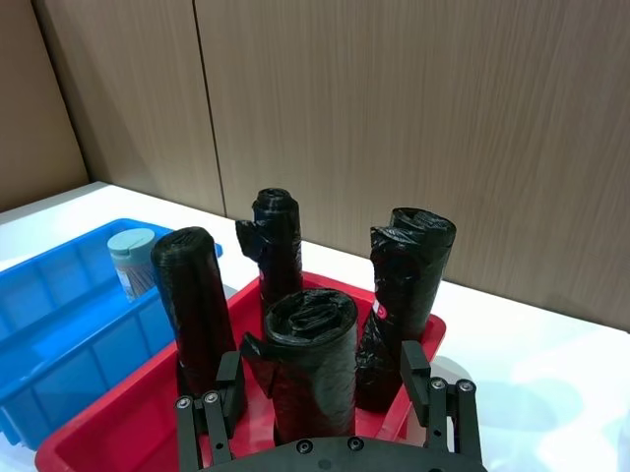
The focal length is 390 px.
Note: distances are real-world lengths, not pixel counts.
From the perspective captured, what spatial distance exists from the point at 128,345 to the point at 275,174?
313 millimetres

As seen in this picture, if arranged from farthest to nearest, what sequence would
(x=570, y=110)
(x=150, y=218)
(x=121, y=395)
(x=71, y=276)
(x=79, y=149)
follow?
(x=79, y=149) → (x=150, y=218) → (x=71, y=276) → (x=570, y=110) → (x=121, y=395)

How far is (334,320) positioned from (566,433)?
0.255 m

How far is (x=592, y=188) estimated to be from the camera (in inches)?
14.25

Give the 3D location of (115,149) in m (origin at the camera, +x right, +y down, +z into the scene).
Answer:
(-0.393, -0.173, 0.769)

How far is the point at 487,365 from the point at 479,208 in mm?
166

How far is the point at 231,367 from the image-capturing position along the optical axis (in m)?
0.149

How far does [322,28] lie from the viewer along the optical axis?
43.9cm

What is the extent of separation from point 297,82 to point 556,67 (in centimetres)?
28.0

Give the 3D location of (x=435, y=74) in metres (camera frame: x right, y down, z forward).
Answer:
(0.125, -0.167, 0.395)

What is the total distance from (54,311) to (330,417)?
1.289 ft

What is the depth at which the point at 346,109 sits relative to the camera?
1.527 feet

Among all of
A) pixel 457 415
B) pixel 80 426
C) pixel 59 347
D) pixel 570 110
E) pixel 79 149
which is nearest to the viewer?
pixel 457 415

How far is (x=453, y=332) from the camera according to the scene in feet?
1.346

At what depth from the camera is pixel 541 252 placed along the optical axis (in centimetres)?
41.1

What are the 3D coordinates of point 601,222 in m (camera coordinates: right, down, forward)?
(0.278, -0.013, 0.369)

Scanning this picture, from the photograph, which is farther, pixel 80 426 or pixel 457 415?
pixel 80 426

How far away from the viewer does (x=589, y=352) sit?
376mm

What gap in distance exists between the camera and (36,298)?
16.69 inches

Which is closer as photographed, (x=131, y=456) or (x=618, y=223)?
(x=131, y=456)

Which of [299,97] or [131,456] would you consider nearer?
[131,456]

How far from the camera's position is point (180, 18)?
54.2 cm

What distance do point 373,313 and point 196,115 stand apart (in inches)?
18.03
